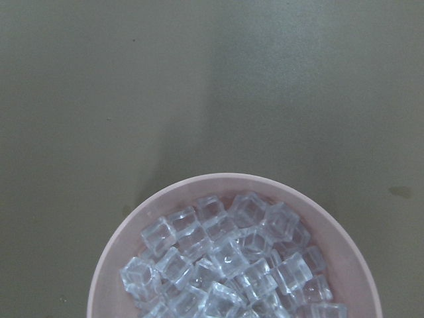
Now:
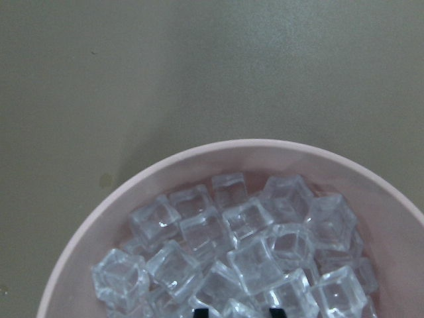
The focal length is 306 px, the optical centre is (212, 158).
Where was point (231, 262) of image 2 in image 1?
[212, 258]
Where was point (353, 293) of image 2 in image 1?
[300, 272]
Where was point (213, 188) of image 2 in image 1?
[198, 208]
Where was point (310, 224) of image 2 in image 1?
[265, 225]
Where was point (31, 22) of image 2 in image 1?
[62, 102]
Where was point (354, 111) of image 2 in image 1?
[305, 135]
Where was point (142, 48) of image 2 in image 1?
[142, 109]
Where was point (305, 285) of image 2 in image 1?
[266, 269]
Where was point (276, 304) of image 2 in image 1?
[246, 284]
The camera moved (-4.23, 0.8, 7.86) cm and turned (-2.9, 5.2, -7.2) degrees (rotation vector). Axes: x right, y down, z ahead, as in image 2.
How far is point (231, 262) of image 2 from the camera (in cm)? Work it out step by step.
Same point in image 1: (212, 258)
Lens distortion: small
Corrected for the turn = (212, 258) rotated by (2.9, -5.2, 7.2) degrees = (173, 239)
Shift in x = 173 - 231 = -58 px
Pixels from centre = 173 - 212 = -39 px
Depth = (focal length * move right - pixels from centre * move ahead) / shift = (306 * (-4.23) - (-39) * 7.86) / (-58) = (-1294.38 - (-306.54)) / (-58) = -987.84 / (-58) = 17.0 cm
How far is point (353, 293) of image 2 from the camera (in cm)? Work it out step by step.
Same point in image 1: (300, 272)
Lens distortion: small
Corrected for the turn = (300, 272) rotated by (2.9, -5.2, 7.2) degrees = (256, 261)
Shift in x = 256 - 353 = -97 px
Pixels from centre = 256 - 212 = 44 px
Depth = (focal length * move right - pixels from centre * move ahead) / shift = (306 * (-4.23) - 44 * 7.86) / (-97) = (-1294.38 - 345.84) / (-97) = -1640.22 / (-97) = 16.9 cm
